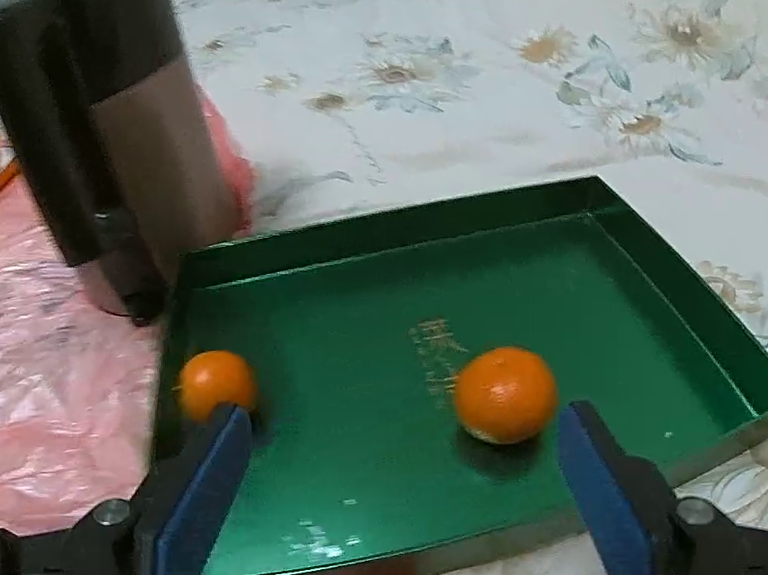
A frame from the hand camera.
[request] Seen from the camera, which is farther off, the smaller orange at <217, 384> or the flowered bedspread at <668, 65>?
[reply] The flowered bedspread, by depth.
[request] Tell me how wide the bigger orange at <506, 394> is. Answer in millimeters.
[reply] Maybe 46 millimeters.
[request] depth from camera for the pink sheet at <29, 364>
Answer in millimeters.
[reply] About 278 millimeters from the camera.
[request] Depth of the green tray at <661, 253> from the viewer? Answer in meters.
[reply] Looks like 0.291 meters.
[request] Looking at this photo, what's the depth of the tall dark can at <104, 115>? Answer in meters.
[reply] It's 0.244 meters away.
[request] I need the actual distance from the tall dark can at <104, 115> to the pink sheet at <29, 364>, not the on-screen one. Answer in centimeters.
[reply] It's about 17.9 centimeters.
